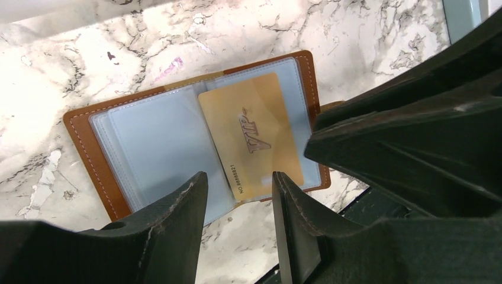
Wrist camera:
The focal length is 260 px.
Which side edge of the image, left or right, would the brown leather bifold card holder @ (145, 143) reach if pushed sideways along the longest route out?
right
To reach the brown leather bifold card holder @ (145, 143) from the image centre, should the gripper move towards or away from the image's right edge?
away from
